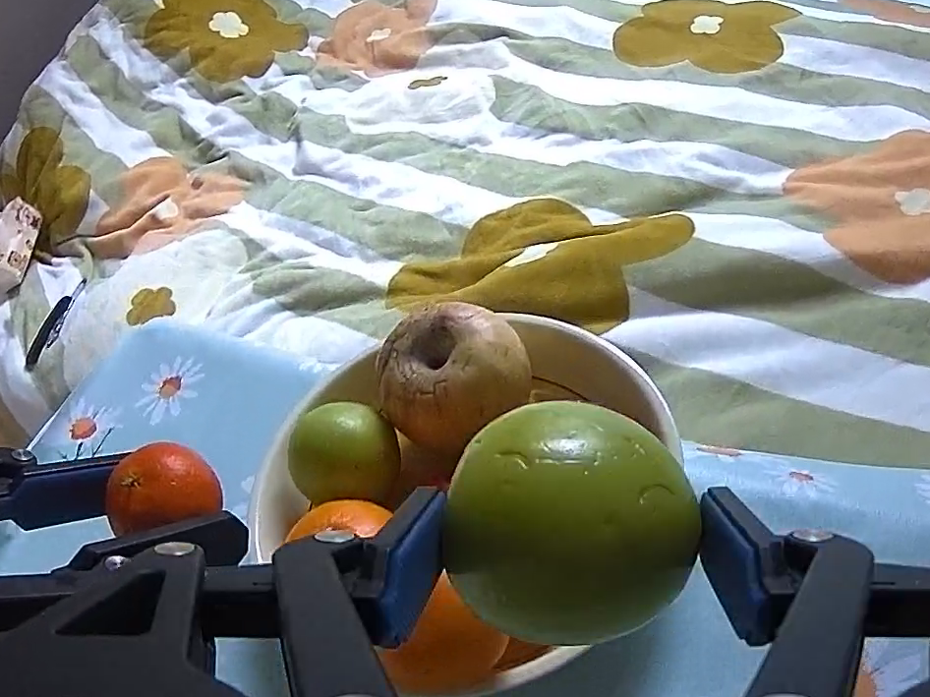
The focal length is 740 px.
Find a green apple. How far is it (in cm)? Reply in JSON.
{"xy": [571, 520], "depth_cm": 12.1}
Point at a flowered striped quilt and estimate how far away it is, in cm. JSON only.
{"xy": [878, 231], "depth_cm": 68.1}
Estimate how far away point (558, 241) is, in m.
0.746
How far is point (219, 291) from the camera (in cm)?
80.1
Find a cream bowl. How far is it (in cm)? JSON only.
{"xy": [571, 360], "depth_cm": 36.3}
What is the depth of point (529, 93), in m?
0.974
